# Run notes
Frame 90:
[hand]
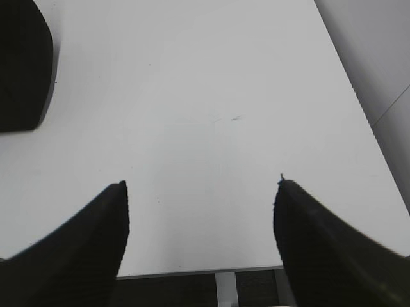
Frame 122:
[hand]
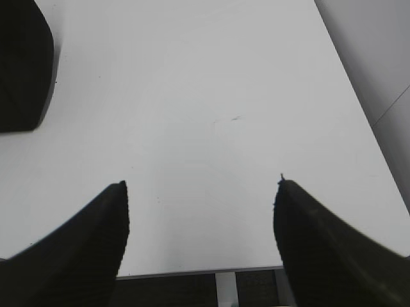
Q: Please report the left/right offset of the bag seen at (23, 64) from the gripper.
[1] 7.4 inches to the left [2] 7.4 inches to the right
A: 1
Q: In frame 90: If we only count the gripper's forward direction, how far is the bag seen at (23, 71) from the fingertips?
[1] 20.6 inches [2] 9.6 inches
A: 2
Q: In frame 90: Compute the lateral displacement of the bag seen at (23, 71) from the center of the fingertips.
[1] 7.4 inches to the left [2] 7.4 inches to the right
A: 1
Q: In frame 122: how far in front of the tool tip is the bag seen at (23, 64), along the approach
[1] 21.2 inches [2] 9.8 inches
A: 2
